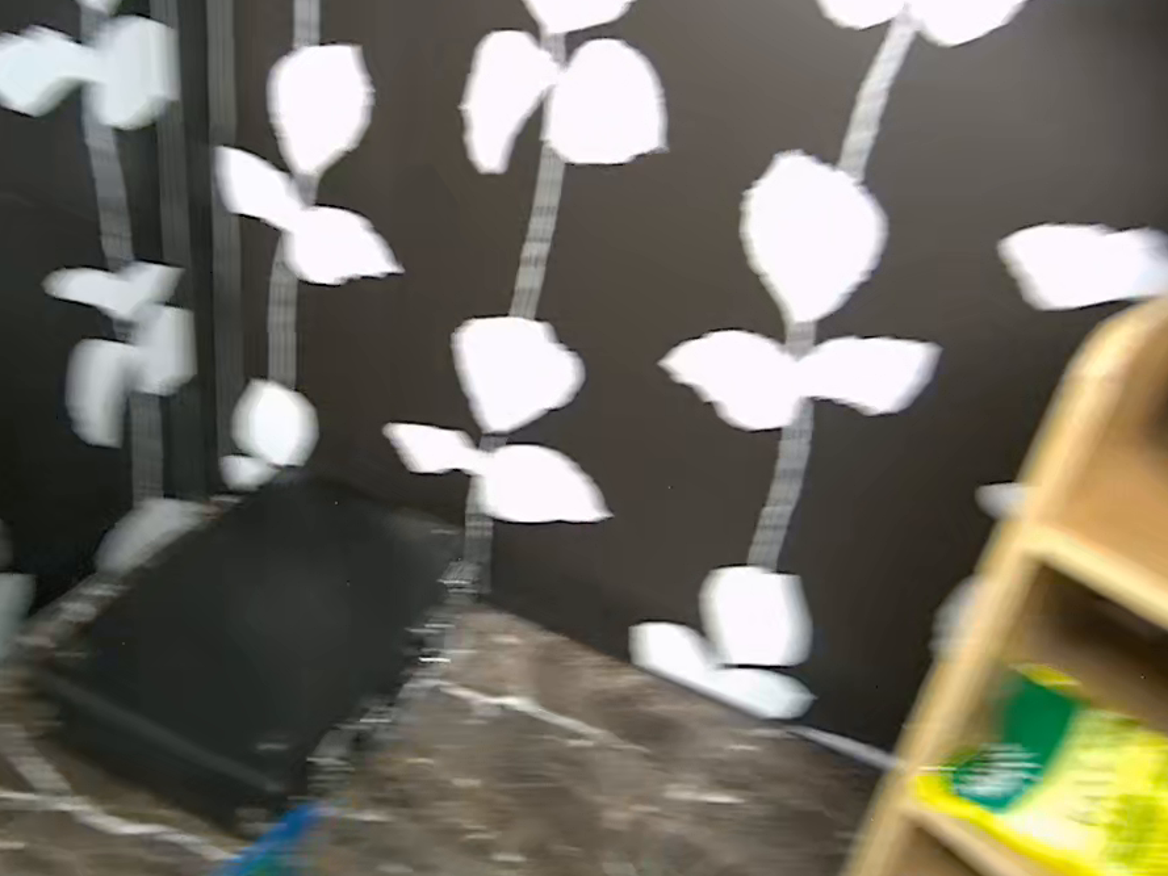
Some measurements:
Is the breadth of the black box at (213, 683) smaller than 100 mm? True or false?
False.
